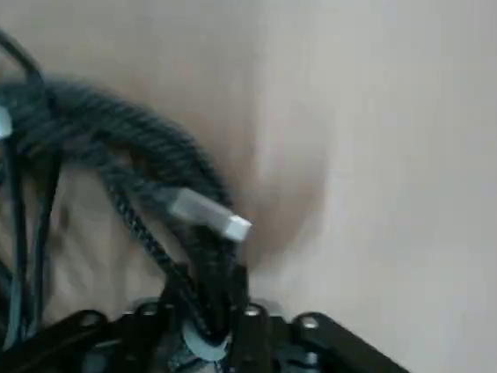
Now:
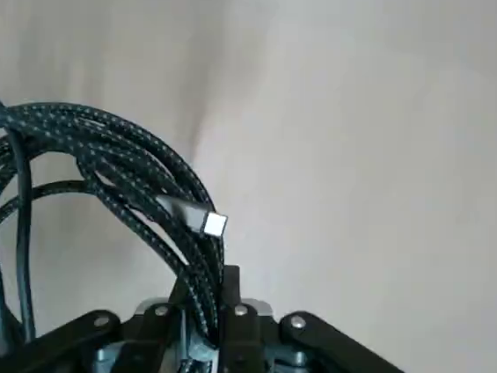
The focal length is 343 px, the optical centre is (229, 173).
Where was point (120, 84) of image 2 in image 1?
[234, 70]
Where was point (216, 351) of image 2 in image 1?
moved
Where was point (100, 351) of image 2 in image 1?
on the gripper
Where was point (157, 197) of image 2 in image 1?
moved
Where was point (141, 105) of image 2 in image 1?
[278, 107]
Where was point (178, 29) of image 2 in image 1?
out of view
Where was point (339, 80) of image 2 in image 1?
out of view
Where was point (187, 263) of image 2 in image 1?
on the gripper
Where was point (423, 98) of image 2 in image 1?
out of view
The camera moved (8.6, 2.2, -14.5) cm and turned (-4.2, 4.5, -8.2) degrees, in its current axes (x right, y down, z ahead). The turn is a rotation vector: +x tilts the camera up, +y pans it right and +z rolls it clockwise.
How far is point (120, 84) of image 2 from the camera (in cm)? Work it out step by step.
Match in image 1: (234, 70)
Lens distortion: small
With the camera's turn undone = (234, 70) rotated by (4.2, -4.5, 8.2) degrees = (224, 42)
Disparity in x = 224 − 120 = 104 px
Pixels from centre = 224 − 229 = -5 px
Depth = (focal length × move right − pixels from centre × move ahead) / disparity = (343 × 8.6 − (-5) × (-14.5)) / 104 = (2949.8 − 72.5) / 104 = 2877.3 / 104 = 27.7 cm
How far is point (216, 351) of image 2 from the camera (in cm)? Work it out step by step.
Match in image 1: it moved, so can't triangulate
Estimated depth ≈ 12.1 cm
